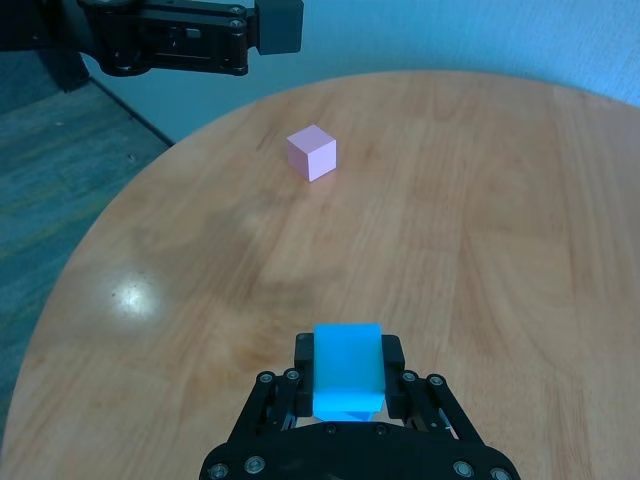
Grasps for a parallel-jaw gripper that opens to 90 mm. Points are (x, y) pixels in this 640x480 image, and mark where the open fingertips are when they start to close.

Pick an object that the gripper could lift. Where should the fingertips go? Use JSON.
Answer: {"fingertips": [[284, 151], [315, 184]]}

